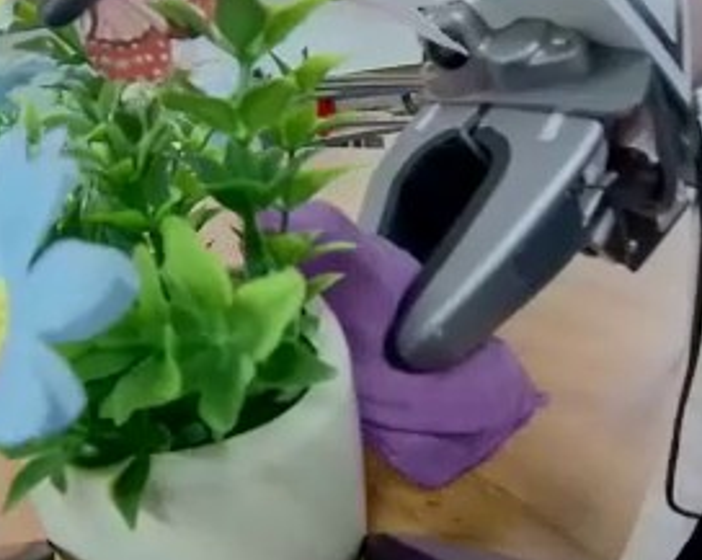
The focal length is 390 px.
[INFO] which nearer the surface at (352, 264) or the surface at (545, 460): surface at (352, 264)
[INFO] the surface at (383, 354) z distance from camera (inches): 5.3
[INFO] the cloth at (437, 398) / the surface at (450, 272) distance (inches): 1.7
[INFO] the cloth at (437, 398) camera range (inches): 5.4
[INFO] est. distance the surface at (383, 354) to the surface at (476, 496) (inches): 2.8
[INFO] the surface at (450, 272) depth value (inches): 5.1
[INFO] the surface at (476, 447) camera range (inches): 5.8
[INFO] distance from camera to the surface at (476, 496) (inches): 5.7
